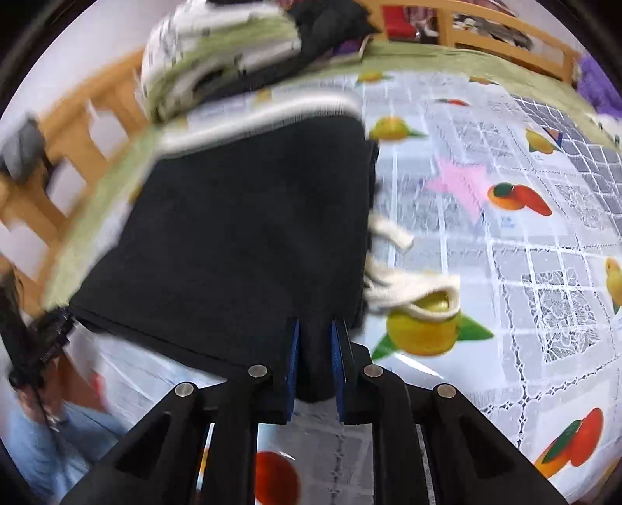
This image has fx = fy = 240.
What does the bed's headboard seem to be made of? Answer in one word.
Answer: Wood
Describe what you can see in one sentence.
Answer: Black gripper jaws point towards a folded black garment with a white drawstring, lying on a fruit-patterned cover on a wooden-framed bed, with more folded fabric near the headboard and another gripper at the lower left.
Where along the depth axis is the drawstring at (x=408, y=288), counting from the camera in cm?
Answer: 15.5 cm, roughly.
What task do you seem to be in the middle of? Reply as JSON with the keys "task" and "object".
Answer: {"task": "folding clothes", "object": "black garment"}
